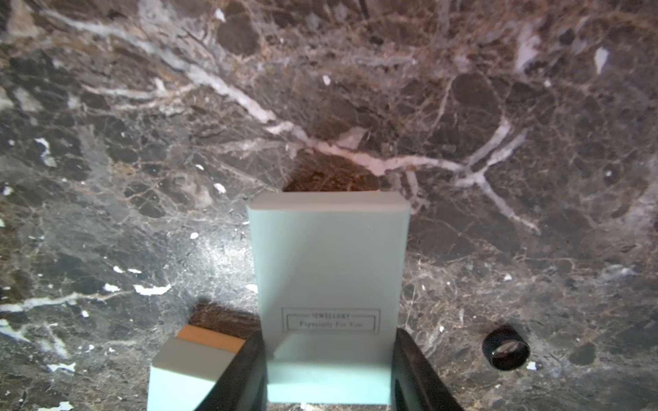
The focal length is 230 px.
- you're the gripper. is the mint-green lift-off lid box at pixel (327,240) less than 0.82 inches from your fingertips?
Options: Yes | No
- No
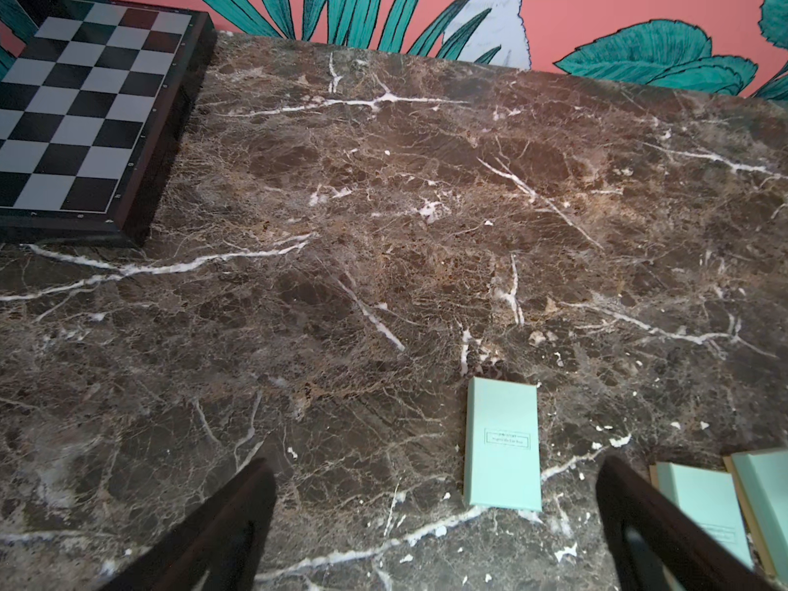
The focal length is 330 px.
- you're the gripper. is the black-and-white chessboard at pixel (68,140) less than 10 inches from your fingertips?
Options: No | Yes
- No
